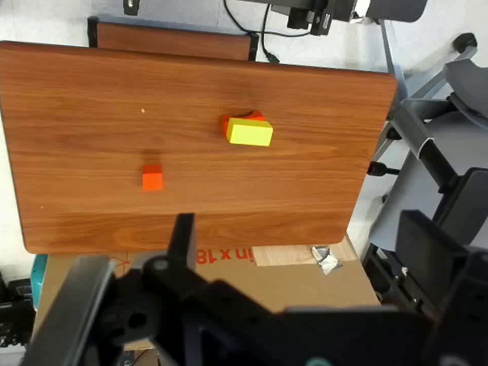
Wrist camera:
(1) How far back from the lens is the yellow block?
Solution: 55 cm
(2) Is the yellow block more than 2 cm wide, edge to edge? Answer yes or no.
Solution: yes
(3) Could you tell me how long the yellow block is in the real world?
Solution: 7 cm
